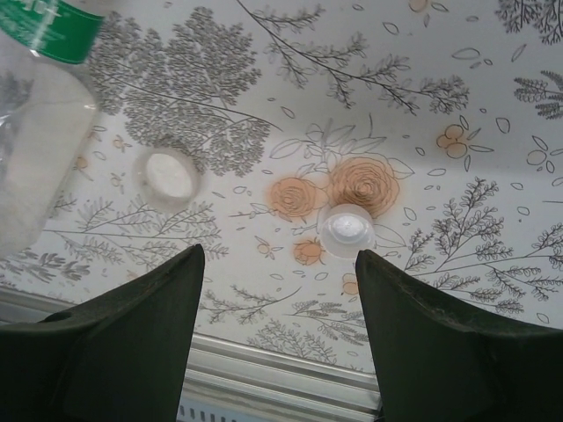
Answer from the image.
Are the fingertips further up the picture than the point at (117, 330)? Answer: yes
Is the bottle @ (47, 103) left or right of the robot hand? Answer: left
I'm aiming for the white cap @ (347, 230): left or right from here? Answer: right
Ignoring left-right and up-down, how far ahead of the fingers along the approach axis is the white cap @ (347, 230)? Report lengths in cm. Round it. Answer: 4
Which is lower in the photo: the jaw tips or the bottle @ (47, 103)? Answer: the jaw tips
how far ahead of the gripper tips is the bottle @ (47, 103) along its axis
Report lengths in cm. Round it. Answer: 11
